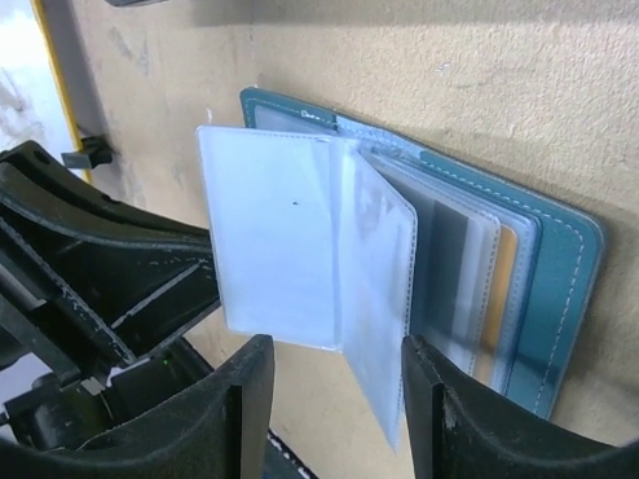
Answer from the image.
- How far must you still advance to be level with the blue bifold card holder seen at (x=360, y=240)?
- 4.5 centimetres
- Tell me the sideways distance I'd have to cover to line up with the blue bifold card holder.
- 0.8 centimetres right
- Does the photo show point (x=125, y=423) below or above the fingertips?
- below
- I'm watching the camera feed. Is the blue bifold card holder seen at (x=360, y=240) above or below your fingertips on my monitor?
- above
